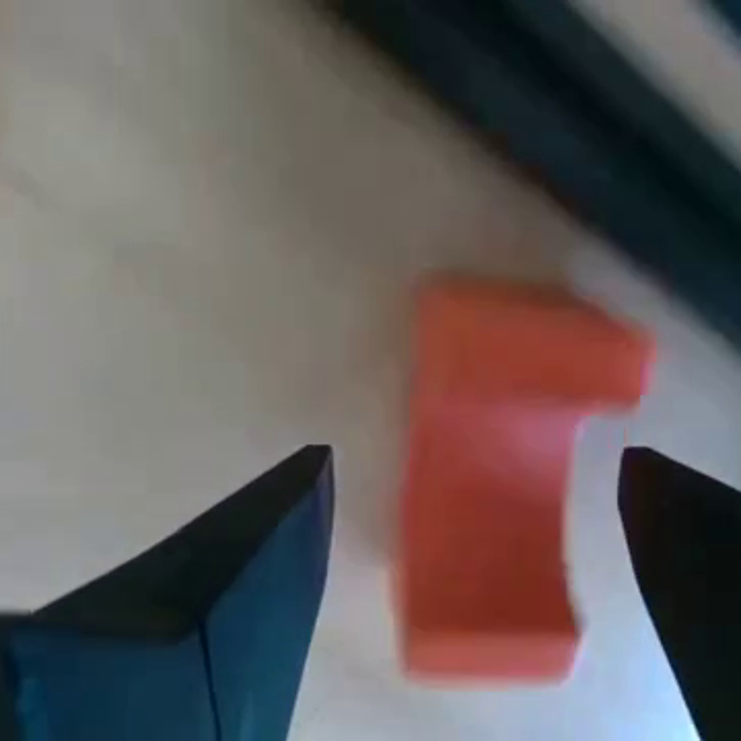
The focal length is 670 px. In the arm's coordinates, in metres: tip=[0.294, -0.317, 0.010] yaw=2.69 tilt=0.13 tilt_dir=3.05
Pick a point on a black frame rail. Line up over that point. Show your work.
Black frame rail: pixel (678, 186)
Spot straight below the gripper: (474, 478)
Error right in the image: about 0.027 m
Error up in the image: about 0.047 m
Image right, in the arm's axes = (cos(yaw), sin(yaw)) = (cos(2.69), sin(2.69)) = (-0.900, 0.436)
Image up, in the arm's axes = (-sin(yaw), cos(yaw)) = (-0.436, -0.900)
Move = error right * image right + error up * image up = 0.027 * (-0.900, 0.436) + 0.047 * (-0.436, -0.900) = (-0.045, -0.031) m
Target = tip + move = (0.294, -0.317) + (-0.045, -0.031) = (0.249, -0.348) m
Distance to move = sqrt((-0.045)^2 + (-0.031)^2) = 0.055 m
Lined up before moving (within 0.02 m)? 0.055 >= 0.02, so no
